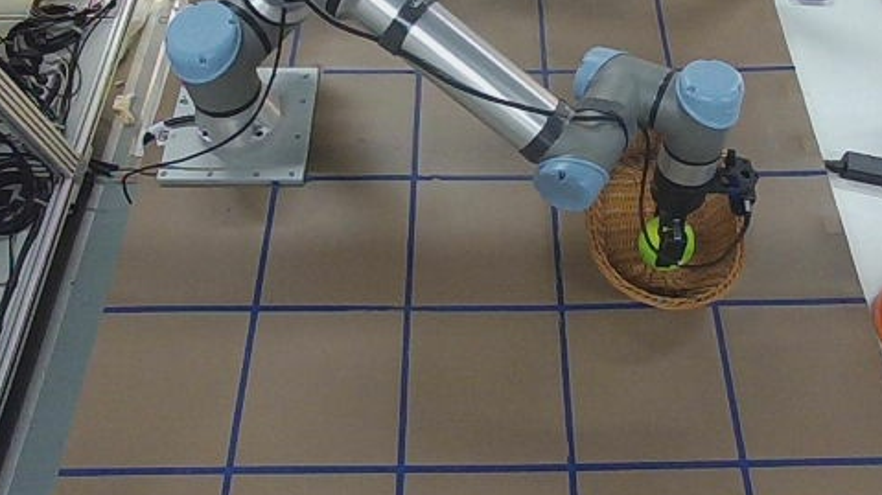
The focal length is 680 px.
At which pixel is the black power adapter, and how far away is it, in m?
(860, 168), 1.254 m
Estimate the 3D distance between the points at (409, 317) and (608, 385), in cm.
31.7
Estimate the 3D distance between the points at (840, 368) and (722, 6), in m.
0.755
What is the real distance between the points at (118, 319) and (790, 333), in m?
1.035
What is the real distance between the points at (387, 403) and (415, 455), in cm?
8.3
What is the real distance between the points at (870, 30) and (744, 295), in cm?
76.9
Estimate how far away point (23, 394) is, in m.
1.811
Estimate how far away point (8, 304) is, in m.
1.770
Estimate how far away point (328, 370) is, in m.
1.017
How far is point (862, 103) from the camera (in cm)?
135.3
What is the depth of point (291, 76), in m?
1.280
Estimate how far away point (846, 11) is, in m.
1.479
